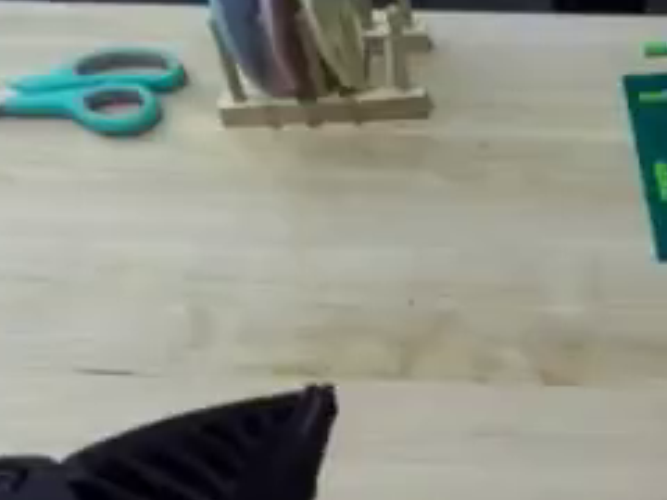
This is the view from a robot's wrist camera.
The spot at (446, 54) lies at roughly 68.5 cm from the camera.
The distance between the lens and the spot at (557, 181) is 58.7 cm.
By my estimate, the spot at (115, 9) is 76.8 cm from the camera.
The image puts the spot at (632, 381) at a depth of 48.4 cm.
The spot at (332, 93) lies at roughly 64.7 cm from the camera.
The spot at (432, 490) is at a depth of 46.4 cm.
Along the camera's viewing axis, the spot at (379, 226) is 58.4 cm out.
